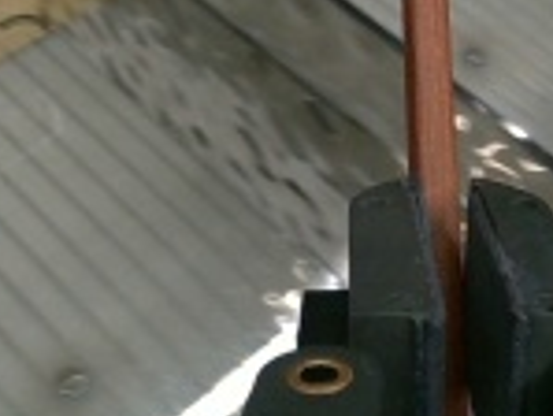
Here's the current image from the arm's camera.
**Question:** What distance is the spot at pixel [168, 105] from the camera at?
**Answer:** About 10.2 inches

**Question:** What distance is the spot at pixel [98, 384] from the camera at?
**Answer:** About 8.9 inches

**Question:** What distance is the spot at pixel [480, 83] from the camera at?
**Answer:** About 11.2 inches

